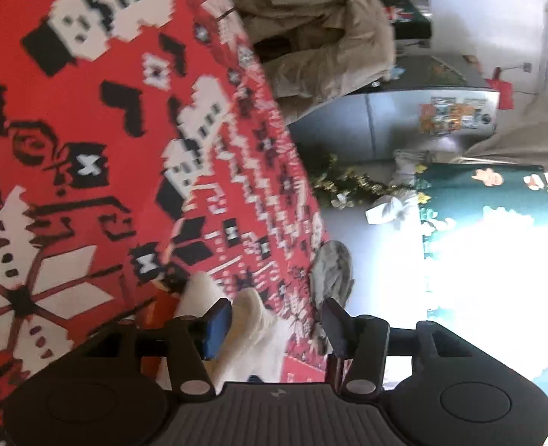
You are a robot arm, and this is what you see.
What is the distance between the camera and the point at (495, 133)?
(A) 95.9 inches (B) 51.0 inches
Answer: B
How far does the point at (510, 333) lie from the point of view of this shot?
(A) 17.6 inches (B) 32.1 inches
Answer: B
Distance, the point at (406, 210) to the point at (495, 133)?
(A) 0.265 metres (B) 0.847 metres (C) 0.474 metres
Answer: B
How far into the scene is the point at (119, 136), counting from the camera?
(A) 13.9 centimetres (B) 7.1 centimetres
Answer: A
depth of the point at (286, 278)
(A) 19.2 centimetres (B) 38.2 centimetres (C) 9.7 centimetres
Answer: B
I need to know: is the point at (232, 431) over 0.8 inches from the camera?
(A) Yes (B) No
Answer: A
